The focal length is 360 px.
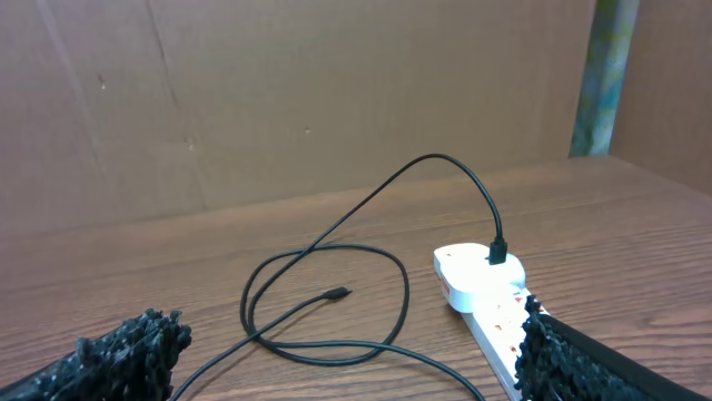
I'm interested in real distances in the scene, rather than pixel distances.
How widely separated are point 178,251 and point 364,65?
1.287 ft

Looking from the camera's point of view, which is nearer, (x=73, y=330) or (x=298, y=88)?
(x=73, y=330)

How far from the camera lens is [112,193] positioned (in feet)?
1.983

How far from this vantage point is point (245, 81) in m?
0.558

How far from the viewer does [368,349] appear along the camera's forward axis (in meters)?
0.320

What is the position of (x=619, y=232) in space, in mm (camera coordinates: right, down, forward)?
(324, 41, 435)

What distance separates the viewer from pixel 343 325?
348mm

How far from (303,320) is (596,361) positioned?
321 mm

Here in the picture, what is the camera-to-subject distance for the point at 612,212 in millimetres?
479

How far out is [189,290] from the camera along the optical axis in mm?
426

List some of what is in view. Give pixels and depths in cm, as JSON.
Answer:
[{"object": "adapter", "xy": [473, 273], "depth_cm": 31.3}]

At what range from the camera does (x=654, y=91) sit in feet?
1.833

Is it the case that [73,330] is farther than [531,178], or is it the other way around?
[531,178]

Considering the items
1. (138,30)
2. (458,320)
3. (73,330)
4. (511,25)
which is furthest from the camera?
(511,25)

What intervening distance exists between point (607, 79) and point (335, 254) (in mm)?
558

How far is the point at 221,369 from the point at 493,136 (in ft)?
1.796

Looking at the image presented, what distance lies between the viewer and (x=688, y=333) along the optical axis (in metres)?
0.297

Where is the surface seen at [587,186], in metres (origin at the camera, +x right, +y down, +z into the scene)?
(0.363, -0.019, 0.552)
